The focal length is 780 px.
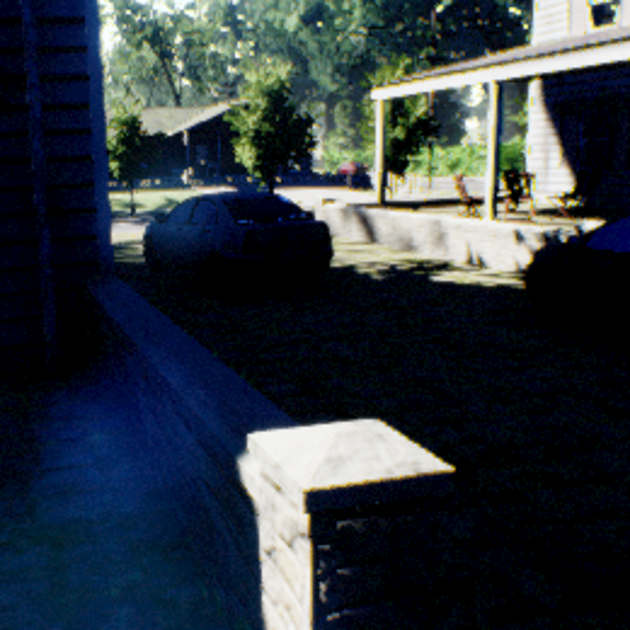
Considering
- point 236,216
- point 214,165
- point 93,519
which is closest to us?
point 93,519

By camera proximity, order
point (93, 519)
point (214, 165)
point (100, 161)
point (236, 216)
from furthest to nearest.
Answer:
point (214, 165) > point (236, 216) > point (100, 161) > point (93, 519)

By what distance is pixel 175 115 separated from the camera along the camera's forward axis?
64.9m

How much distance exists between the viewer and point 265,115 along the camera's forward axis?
34440 millimetres

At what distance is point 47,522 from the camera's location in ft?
12.7

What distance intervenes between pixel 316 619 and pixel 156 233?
13.8m

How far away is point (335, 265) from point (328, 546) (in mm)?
14277

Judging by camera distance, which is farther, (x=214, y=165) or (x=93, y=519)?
(x=214, y=165)

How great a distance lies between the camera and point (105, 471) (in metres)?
4.56

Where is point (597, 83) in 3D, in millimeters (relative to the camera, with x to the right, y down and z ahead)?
(7017, -6024, 22278)

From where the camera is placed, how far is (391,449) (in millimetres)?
2339

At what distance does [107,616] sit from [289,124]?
32.6 metres

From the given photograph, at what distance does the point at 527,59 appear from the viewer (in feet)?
54.7

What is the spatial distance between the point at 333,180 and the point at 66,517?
63171 mm

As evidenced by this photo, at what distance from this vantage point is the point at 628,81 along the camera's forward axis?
70.1 feet

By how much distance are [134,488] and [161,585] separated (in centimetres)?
105

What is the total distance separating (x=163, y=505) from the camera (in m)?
4.15

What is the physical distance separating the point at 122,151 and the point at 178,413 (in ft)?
133

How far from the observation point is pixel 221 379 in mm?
3563

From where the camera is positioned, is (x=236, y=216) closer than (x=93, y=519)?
No

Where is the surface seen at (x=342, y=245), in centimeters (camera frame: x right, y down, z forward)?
(51, -168, 1961)

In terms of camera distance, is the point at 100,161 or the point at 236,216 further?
the point at 236,216

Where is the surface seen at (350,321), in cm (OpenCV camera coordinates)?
(39, 9, 1114)
